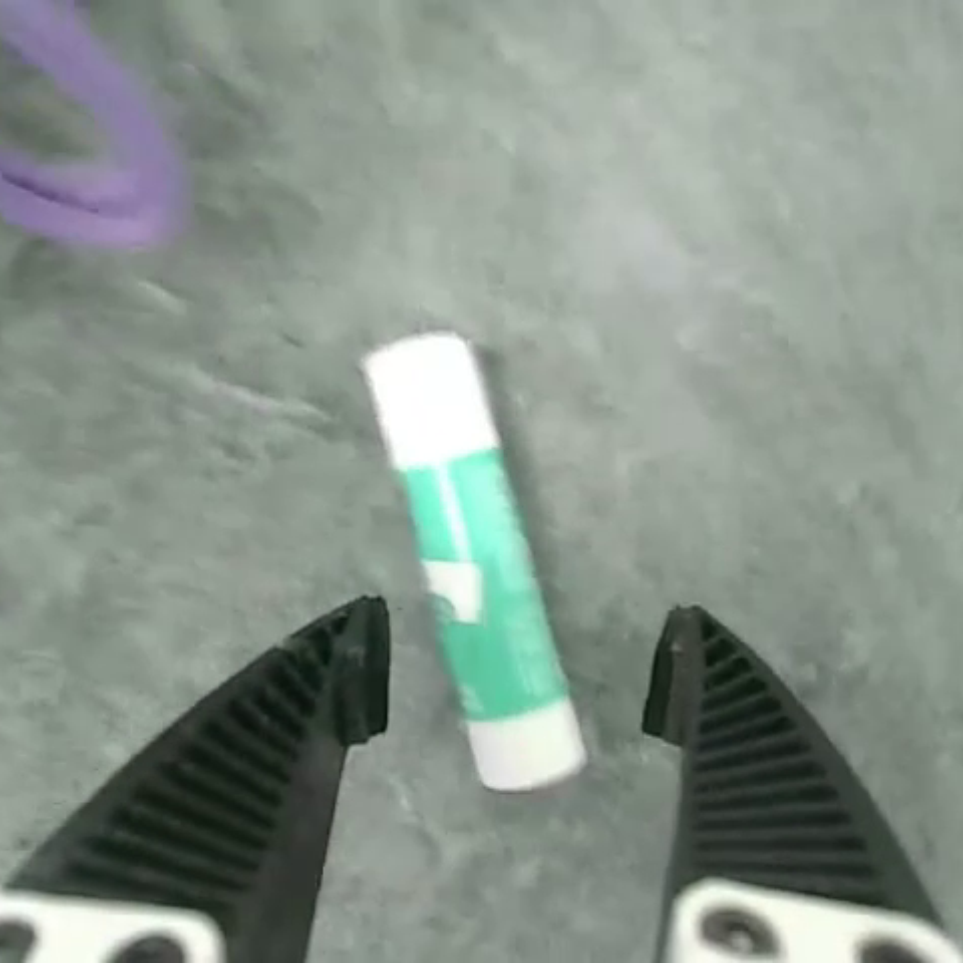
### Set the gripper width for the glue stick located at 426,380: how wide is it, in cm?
Something like 2.0 centimeters.

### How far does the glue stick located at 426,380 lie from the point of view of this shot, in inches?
That's 6.6 inches.

